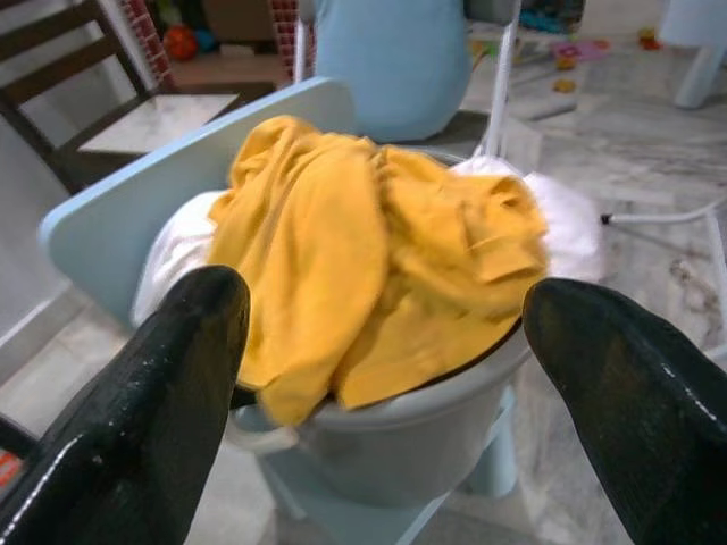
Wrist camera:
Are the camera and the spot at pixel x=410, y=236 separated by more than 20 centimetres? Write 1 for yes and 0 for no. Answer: 1
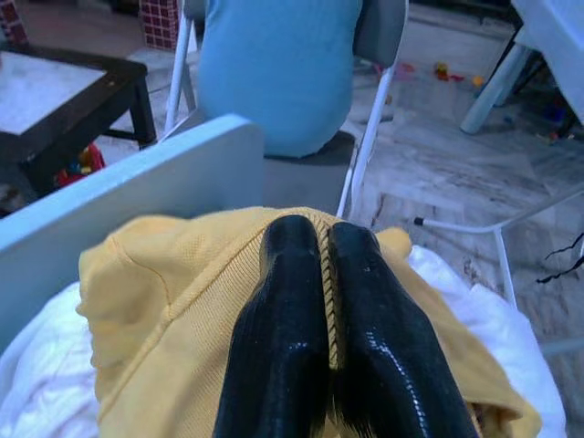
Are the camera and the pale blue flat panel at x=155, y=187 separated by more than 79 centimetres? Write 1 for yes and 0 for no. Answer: 0
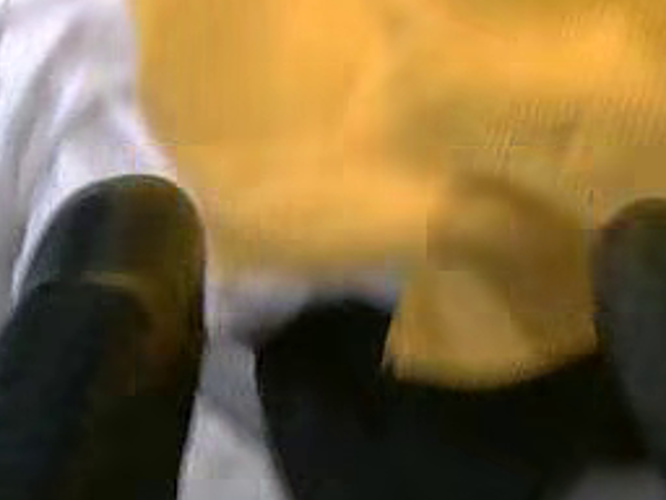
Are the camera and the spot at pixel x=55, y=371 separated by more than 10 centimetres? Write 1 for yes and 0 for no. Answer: 0
